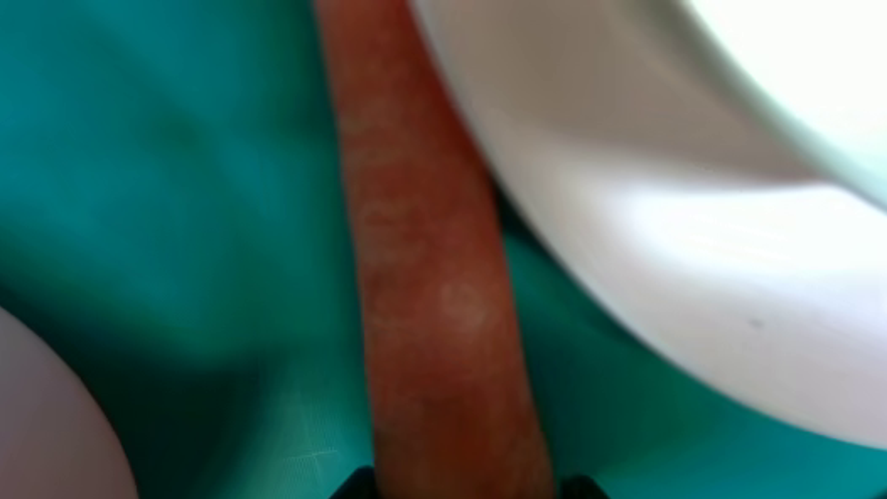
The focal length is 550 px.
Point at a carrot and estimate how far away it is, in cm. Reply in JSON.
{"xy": [462, 464], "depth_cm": 8.1}
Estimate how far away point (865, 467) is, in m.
0.108
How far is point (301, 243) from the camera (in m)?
0.090
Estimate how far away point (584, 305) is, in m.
0.096
